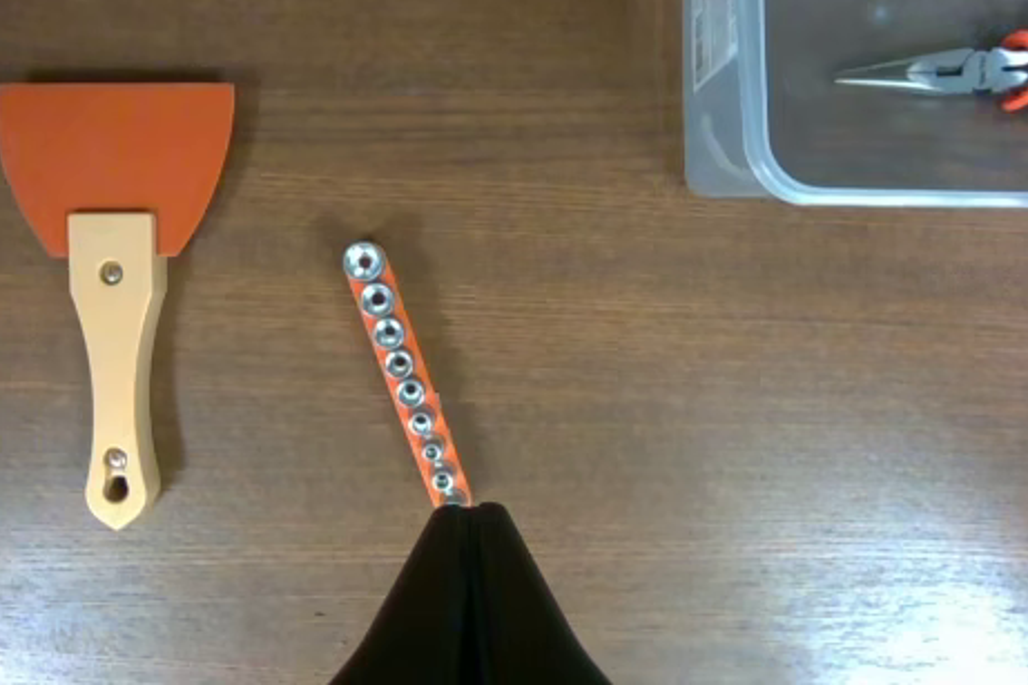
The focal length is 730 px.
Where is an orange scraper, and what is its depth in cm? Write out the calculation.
Position in the image: (110, 146)
Edge pixels: (113, 85), (113, 527)
Apparent size = 527 - 85 = 442 px
Physical size ≈ 18.0 cm
Distance from the camera = focal length × physical size / apparent size = 730 × 18.0 / 442 = 29.7 cm
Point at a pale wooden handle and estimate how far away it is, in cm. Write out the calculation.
Position in the image: (114, 262)
Edge pixels: (115, 215), (128, 523)
Apparent size = √((128 - 115)² + (523 - 215)²) = 308 px
Physical size ≈ 12.5 cm
Distance from the camera = focal length × physical size / apparent size = 730 × 12.5 / 308 = 29.6 cm
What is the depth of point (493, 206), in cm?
31.2
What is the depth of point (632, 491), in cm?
31.6
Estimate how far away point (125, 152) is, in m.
0.29
